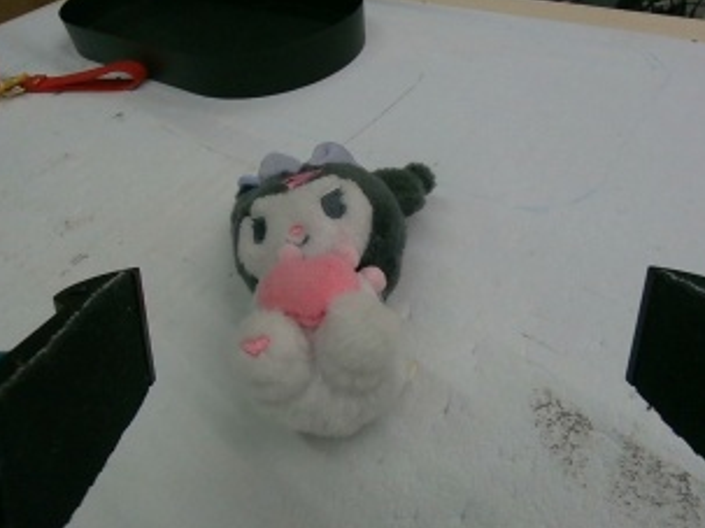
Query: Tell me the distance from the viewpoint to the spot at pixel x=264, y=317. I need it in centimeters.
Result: Around 14.3 cm.
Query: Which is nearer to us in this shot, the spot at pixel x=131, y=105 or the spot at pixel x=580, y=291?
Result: The spot at pixel x=580, y=291.
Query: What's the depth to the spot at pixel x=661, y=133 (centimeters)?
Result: Around 26.4 cm.
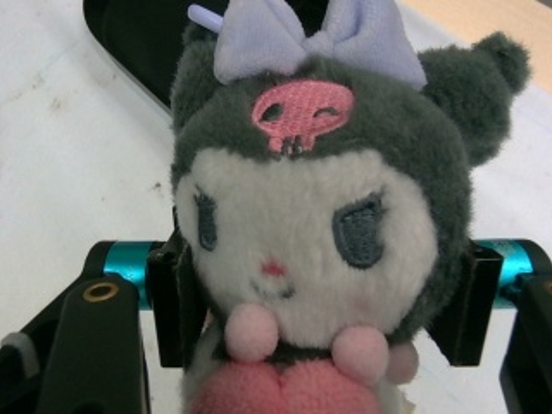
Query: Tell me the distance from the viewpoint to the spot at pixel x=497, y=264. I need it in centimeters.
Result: Around 7.5 cm.
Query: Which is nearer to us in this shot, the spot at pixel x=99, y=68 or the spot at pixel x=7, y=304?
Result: The spot at pixel x=7, y=304.
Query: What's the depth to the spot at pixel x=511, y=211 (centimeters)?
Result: Around 24.6 cm.
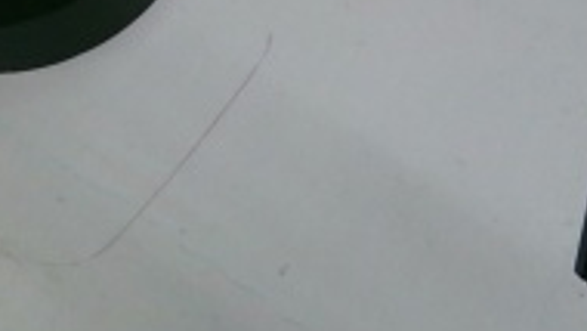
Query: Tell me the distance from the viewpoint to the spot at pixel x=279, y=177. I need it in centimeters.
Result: Around 24.7 cm.
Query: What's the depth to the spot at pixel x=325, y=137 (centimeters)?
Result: Around 25.5 cm.
